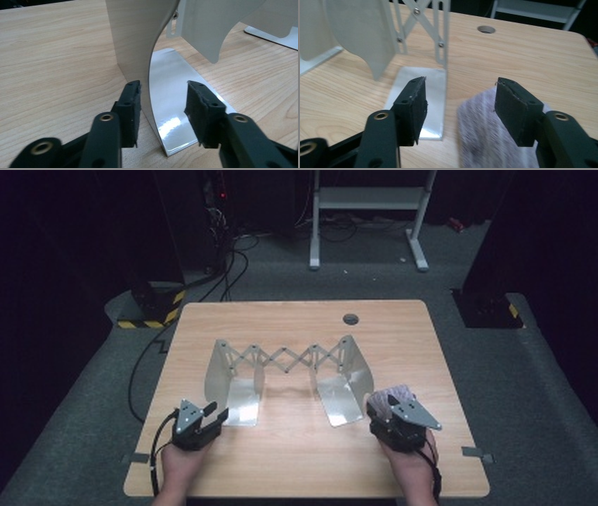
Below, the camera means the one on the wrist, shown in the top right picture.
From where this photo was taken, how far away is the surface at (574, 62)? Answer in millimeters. It's 318 mm away.
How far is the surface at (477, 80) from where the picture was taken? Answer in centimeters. Estimated at 26.5 cm.
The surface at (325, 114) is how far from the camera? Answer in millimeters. Approximately 205 mm.
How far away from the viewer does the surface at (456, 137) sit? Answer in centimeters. I'd estimate 18.9 cm.
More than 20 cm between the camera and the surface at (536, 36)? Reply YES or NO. YES
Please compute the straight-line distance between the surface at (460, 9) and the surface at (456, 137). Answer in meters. Best guess: 1.733 m.
